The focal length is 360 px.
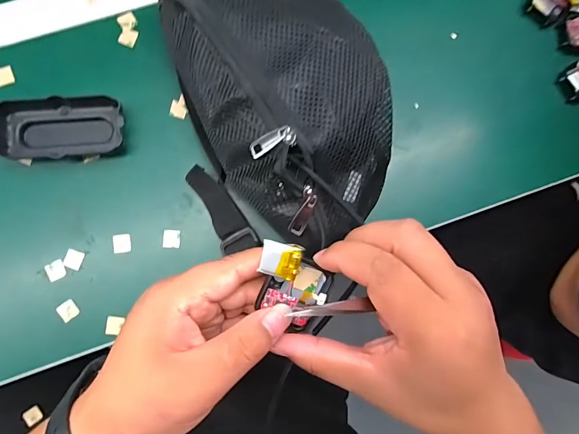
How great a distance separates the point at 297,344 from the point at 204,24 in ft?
0.796

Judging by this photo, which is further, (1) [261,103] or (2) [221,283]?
(1) [261,103]

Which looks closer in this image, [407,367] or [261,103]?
[407,367]

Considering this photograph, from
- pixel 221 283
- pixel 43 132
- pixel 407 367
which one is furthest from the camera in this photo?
pixel 43 132

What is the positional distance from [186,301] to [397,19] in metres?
0.364

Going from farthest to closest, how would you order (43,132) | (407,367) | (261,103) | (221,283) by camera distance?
(43,132) > (261,103) > (221,283) > (407,367)

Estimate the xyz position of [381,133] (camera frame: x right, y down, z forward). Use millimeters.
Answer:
(73, -67, 296)

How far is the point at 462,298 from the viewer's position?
0.586ft

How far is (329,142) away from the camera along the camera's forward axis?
0.868ft

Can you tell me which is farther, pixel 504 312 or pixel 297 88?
pixel 504 312

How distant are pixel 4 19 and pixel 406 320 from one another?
433 millimetres

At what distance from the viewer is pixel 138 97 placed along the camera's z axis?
338 millimetres

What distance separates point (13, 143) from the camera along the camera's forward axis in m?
0.308

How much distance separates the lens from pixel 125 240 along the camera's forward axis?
0.325m

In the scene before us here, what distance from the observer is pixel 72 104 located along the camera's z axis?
0.318m

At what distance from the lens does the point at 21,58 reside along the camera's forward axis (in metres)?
0.325

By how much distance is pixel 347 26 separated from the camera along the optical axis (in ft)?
0.927

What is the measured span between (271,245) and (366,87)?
0.157m

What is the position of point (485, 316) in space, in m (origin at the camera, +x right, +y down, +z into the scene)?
(0.092, 0.047, 0.179)

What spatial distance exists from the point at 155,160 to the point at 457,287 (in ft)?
0.904

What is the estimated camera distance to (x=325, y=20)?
0.916 feet

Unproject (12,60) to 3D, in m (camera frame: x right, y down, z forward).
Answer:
(-0.264, -0.149, 0.323)

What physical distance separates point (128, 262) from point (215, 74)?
0.185 m
